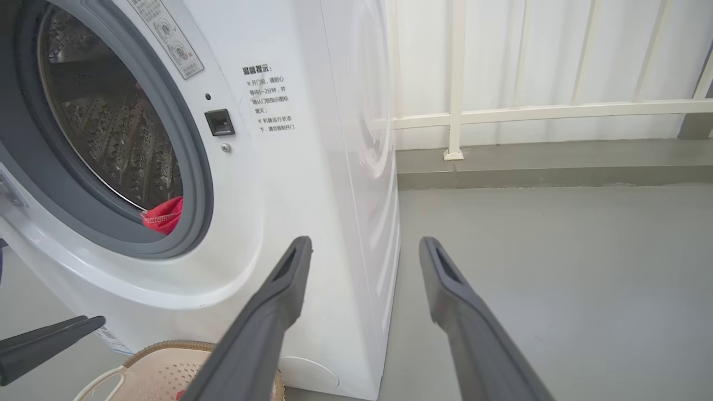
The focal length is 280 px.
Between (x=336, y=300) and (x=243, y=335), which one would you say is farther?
(x=336, y=300)

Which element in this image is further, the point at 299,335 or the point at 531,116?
the point at 531,116

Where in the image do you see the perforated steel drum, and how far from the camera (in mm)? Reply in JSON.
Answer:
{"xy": [105, 128], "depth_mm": 546}

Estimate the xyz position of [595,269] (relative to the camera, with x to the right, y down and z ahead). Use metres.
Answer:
(0.575, 0.112, 0.633)

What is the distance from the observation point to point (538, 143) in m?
1.131

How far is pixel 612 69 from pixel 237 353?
1.358 metres

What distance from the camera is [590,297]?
57.4cm

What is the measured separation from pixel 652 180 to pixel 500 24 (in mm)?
736

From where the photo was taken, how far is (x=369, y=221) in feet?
1.204

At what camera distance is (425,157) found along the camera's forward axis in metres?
1.148

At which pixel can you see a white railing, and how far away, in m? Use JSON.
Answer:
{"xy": [502, 111], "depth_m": 1.000}

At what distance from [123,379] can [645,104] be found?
159.9cm

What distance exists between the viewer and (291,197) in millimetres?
249

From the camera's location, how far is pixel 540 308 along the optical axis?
57.2cm

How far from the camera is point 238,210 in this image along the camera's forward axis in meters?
0.297

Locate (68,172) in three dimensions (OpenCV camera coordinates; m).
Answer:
(-0.448, -0.079, 0.411)

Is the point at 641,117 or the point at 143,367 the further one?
the point at 641,117

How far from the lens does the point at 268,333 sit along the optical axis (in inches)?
2.75
